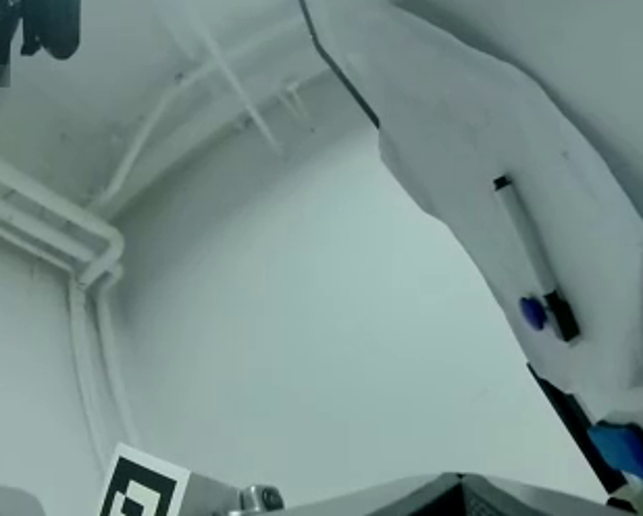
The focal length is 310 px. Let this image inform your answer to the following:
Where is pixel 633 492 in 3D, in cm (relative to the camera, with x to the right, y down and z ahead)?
(21.4, 17.2, 11.0)

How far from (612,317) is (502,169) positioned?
99 mm

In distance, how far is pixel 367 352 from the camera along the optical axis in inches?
57.93

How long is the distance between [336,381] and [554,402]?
1.347m

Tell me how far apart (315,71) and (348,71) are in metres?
1.789

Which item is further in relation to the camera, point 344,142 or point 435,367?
point 344,142

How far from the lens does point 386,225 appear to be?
1.725 metres

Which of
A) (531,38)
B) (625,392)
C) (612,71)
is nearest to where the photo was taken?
(612,71)

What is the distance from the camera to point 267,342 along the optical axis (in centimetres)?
169.8

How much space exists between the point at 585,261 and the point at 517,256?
7.6 centimetres

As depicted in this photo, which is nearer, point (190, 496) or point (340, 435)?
point (190, 496)

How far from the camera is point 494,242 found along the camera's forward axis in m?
0.210

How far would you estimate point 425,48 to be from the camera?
0.506ft

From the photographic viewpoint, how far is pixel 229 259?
2021mm

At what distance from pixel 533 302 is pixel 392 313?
1357 mm

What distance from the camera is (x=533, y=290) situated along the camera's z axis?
7.07 inches

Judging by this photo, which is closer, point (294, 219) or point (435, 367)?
point (435, 367)

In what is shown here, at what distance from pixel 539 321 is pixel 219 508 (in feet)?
0.758

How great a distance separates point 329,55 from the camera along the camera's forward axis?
0.466m

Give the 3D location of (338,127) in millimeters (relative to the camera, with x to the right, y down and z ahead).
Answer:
(74, -871, 2174)

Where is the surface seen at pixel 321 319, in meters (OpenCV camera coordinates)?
(-0.007, 0.306, 1.631)

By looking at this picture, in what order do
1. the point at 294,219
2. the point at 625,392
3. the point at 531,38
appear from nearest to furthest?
the point at 531,38 → the point at 625,392 → the point at 294,219

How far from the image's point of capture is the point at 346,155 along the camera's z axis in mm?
2044
